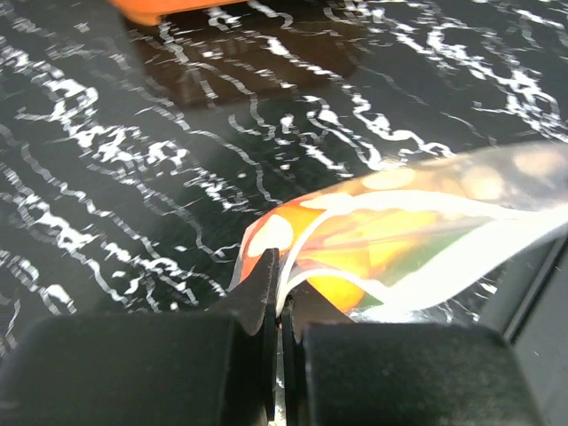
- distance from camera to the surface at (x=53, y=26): 0.425 m
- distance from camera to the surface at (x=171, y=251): 0.364 m
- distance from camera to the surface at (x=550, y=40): 0.426 m
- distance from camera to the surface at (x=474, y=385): 0.032 m
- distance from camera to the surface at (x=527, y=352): 0.344 m
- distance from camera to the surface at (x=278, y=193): 0.380 m
